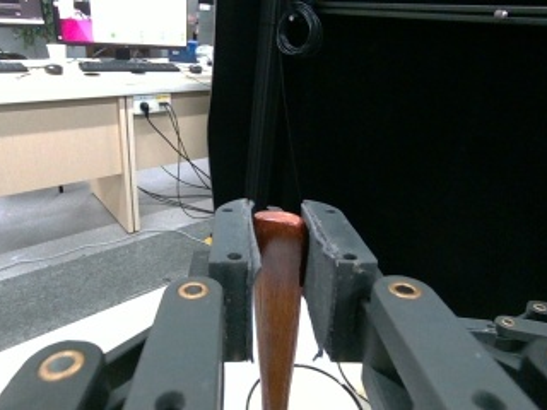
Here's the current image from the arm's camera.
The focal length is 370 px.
Tell me if point 146,69 is beyond 1 meter from the camera. True or false?
True.
Report the depth value at point 219,163. (Unit: metres)
1.64 meters.
the camera and point 219,286 less than 0.03 meters apart? True or false?
False.
For this image, is point 129,159 less than 0.68 meters away from the camera? True or false?
False.
In this picture, how far from the camera is point 94,240 (metres)?
1.72 meters.
Point 400,35 — depth (metres)?
1.13 meters.
what depth is point 26,304 at
(Unit: metres)
1.30 meters.
